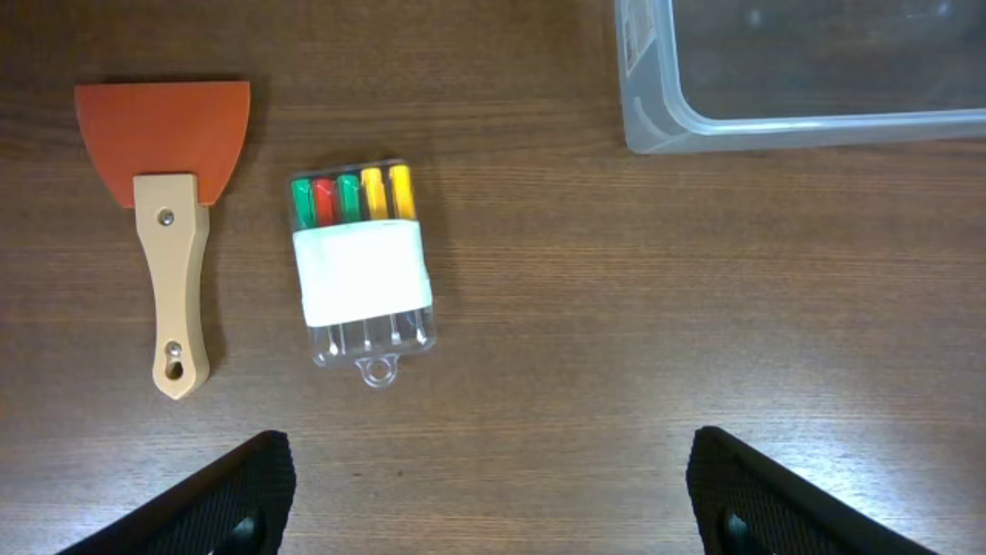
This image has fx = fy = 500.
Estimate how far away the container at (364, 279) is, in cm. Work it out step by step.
True size ≈ 12.8 cm
Opposite edges: (343, 167), (382, 386)
Size in the image = √((382 − 343)² + (386 − 167)²) = 222 px
Distance from the camera = focal length × true size ÷ size in the image = 500 × 12.8 ÷ 222 = 28.8 cm
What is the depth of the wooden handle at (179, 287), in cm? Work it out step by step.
True size ≈ 12.5 cm
Opposite edges: (167, 174), (191, 392)
Size in the image = √((191 − 167)² + (392 − 174)²) = 219 px
Distance from the camera = focal length × true size ÷ size in the image = 500 × 12.5 ÷ 219 = 28.5 cm
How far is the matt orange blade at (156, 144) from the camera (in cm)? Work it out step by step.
True size ≈ 8.7 cm
Opposite edges: (86, 146), (241, 143)
Size in the image = √((241 − 86)² + (146 − 143)²) = 155 px
Distance from the camera = focal length × true size ÷ size in the image = 500 × 8.7 ÷ 155 = 28.1 cm
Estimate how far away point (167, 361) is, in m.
0.28
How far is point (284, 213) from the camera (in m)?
0.30
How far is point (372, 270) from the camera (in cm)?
27.6
